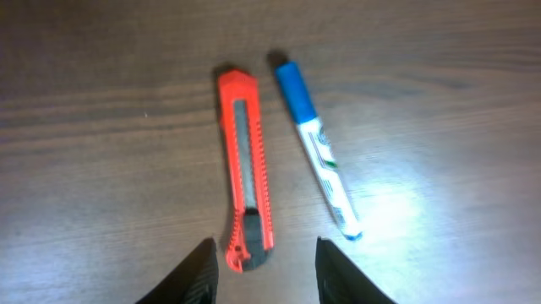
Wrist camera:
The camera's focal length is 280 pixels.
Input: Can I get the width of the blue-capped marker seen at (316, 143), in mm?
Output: 15
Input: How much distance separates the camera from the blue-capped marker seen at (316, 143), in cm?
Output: 18.2
